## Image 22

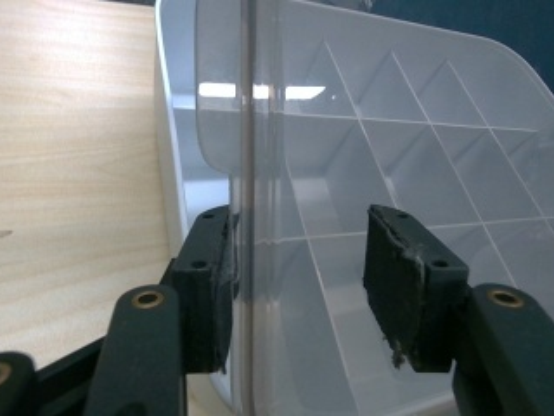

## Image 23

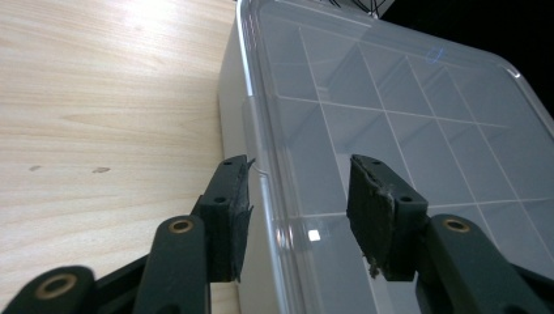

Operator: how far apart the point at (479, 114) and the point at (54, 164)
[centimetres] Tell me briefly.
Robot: Approximately 35.3 cm.
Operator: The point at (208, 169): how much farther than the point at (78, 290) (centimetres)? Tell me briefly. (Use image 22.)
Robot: Close to 6.5 cm.
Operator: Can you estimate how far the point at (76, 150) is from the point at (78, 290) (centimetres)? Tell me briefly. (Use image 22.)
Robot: I'd say 8.9 cm.
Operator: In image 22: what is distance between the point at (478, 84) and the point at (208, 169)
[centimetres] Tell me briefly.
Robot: It comes to 23.1 cm.
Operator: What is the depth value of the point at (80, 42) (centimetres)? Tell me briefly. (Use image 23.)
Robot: It's roughly 21.0 cm from the lens.
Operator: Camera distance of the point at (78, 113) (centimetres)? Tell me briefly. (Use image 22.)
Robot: Roughly 24.1 cm.
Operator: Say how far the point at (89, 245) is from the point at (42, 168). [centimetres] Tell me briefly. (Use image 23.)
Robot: ~5.4 cm
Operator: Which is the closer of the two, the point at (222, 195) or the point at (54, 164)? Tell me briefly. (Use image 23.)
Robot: The point at (222, 195) is the nearer one.
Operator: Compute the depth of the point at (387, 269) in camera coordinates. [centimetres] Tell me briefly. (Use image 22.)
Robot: 8.9 cm, roughly.
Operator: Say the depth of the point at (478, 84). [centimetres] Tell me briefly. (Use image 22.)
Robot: Its depth is about 30.9 cm.
